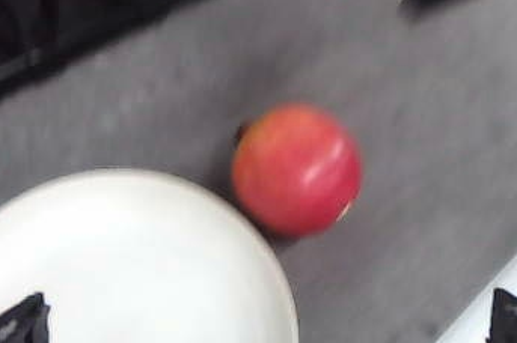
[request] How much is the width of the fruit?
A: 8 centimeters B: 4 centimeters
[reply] A: 8 centimeters
